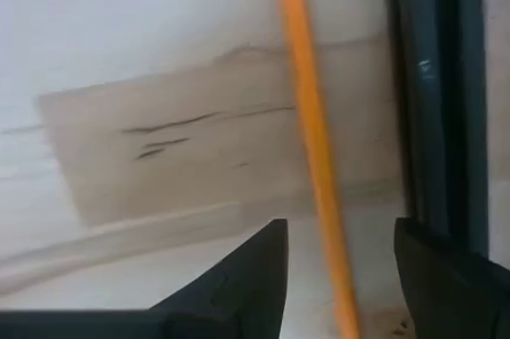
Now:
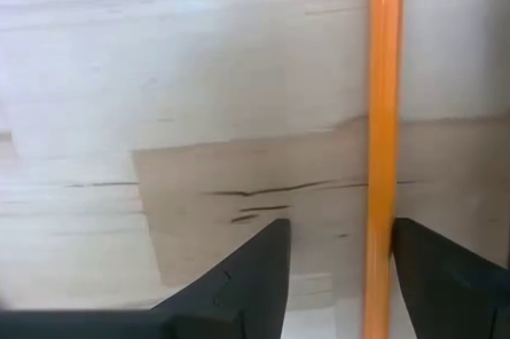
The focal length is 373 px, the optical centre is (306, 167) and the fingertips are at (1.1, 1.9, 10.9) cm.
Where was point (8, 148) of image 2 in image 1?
out of view
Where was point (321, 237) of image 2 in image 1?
[222, 168]
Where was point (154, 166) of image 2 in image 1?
[58, 110]
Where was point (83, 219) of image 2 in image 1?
out of view
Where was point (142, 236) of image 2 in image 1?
[56, 179]
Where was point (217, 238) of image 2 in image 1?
[127, 174]
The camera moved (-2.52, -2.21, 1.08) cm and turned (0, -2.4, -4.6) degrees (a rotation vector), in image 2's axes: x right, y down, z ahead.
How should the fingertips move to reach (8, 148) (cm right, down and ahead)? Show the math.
Same point in image 1: out of view, so can't triangulate
Depth ≈ 9.7 cm
Right of the camera = (x − centre x) × depth ÷ focal length = (8 − 306) × 9.7 ÷ 373 = -7.7 cm
Down from the camera = (y − centre y) × depth ÷ focal length = (148 − 167) × 9.7 ÷ 373 = -0.5 cm
Offset = (right, down, depth) − fingertips = (-7.7, -0.5, 9.7) − (1.1, 1.9, 10.9) = (-8.8, -2.4, -1.2) cm
Between the fingers? no
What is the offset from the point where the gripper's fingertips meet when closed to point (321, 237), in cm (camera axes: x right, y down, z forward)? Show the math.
Same point in image 1: (222, 168)
Lens distortion: small
With the camera's turn undone = (222, 168) rotated by (0, 2.4, 4.6) degrees = (238, 162)
Parallax in x = 238 − 321 = -83 px
Pixels from centre = 238 − 306 = -68 px
Depth = (focal length × move right − pixels from centre × move ahead) ÷ parallax = (373 × (-2.52) − (-68) × 1.08) ÷ (-83) = (-939.96 − (-73.44)) ÷ (-83) = -866.52 ÷ (-83) = 10.4 cm
Right of the camera = (x − centre x) × depth ÷ focal length = (321 − 306) × 10.4 ÷ 373 = 0.4 cm
Down from the camera = (y − centre y) × depth ÷ focal length = (237 − 167) × 10.4 ÷ 373 = 2.0 cm
Offset = (right, down, depth) − fingertips = (0.4, 2.0, 10.4) − (1.1, 1.9, 10.9) = (-0.7, 0.1, -0.5) cm
Between the fingers? yes
